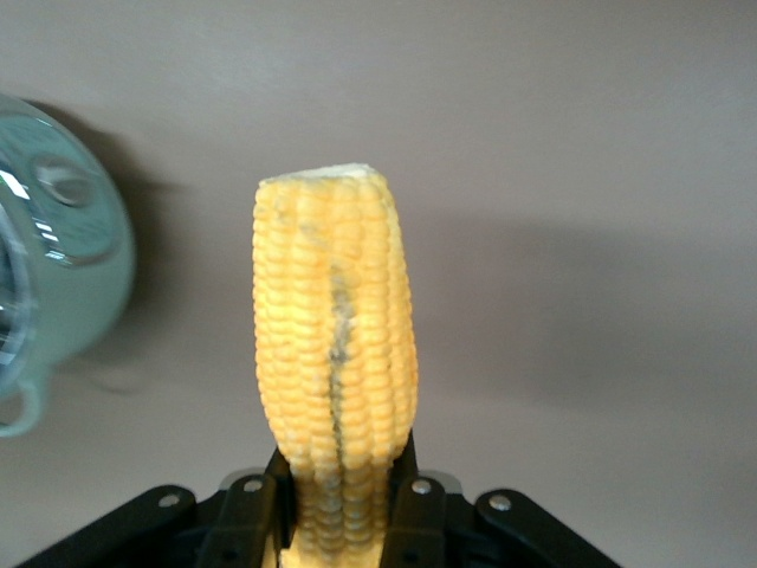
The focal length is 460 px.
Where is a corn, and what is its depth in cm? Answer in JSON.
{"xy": [335, 342], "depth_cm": 11.4}
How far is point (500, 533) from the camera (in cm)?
10.0
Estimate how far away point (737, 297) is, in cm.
40.3
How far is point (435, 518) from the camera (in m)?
0.10
